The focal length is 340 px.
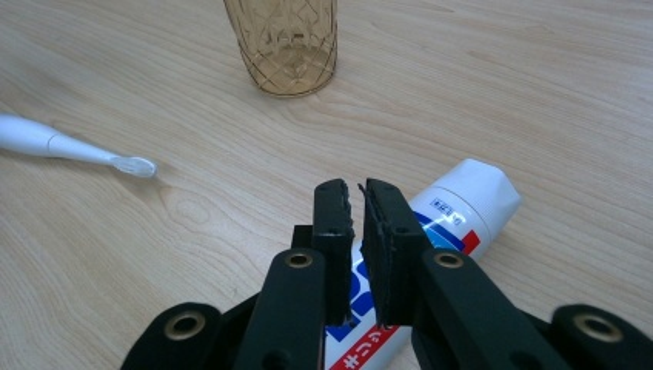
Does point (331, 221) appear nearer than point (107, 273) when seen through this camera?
Yes

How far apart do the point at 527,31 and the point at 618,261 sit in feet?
0.666

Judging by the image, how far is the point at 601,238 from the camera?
17.1 centimetres

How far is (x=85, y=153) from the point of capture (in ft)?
0.711

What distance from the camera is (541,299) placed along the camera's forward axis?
157 millimetres

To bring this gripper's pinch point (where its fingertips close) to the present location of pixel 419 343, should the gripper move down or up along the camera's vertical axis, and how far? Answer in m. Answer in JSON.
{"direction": "down", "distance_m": 0.028}

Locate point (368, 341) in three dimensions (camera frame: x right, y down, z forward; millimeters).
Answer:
(17, 61, 129)

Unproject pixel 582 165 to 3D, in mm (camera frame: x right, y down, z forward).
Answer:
(153, -11, 198)

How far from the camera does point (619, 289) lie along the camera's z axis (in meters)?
0.157

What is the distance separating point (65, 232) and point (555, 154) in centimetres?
30.0

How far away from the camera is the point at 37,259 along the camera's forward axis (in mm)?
189

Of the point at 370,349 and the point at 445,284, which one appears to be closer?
the point at 445,284

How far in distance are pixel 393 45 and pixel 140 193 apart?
8.85 inches

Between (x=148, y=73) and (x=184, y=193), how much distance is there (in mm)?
143

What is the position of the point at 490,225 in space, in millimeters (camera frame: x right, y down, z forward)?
(72, 18, 146)

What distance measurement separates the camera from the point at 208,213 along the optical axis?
0.653ft

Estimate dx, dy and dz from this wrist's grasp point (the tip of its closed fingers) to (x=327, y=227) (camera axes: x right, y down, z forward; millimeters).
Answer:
(-8, 4, -33)

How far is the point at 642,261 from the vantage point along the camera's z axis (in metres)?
0.163

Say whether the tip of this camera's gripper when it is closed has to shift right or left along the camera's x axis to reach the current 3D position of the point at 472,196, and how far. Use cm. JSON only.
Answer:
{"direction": "right", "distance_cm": 5.6}

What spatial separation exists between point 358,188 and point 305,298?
144mm

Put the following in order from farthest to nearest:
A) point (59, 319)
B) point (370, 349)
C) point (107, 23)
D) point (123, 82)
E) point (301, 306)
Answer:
point (107, 23)
point (123, 82)
point (59, 319)
point (370, 349)
point (301, 306)

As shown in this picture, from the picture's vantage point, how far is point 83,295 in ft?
0.573

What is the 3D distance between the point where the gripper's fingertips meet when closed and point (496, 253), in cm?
10.3

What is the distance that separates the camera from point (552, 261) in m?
0.167

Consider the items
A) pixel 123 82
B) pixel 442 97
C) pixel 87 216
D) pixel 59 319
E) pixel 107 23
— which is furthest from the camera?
pixel 107 23

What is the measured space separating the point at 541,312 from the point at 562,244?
0.040m

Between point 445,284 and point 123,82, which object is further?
point 123,82
